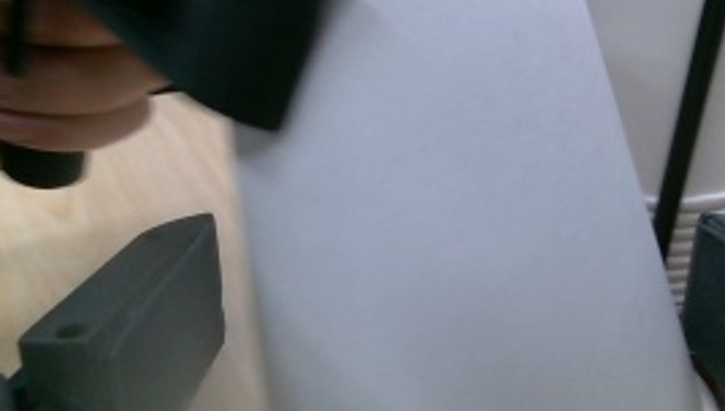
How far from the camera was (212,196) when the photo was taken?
0.31 meters

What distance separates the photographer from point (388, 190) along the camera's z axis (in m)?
0.08

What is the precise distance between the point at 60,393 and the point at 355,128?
1.80 inches

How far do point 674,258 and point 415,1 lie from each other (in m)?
0.14

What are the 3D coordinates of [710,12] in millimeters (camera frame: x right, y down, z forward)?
(83, -46, 135)

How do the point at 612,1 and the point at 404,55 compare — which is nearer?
the point at 404,55

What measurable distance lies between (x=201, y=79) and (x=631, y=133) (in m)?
0.13

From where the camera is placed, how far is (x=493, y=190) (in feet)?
0.26

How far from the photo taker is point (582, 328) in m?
0.08

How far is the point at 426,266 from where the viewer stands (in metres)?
0.08

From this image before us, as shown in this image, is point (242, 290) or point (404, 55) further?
point (242, 290)

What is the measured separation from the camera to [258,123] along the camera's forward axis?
76 millimetres

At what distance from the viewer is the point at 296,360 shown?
0.09 m

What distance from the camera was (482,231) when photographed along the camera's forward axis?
0.08 meters

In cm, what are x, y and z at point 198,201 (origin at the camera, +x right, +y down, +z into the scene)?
(-8.3, -0.2, 30.8)

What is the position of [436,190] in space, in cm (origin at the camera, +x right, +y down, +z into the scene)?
(1.0, -0.2, 7.9)

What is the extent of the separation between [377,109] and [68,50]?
108mm

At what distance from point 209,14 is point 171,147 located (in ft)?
1.04

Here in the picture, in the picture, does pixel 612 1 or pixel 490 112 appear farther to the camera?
pixel 612 1

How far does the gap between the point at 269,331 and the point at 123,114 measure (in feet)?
0.35

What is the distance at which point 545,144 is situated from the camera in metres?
0.08

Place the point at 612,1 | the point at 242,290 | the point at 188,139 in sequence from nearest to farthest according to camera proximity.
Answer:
the point at 612,1, the point at 242,290, the point at 188,139

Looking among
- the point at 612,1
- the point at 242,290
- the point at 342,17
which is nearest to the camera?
the point at 342,17
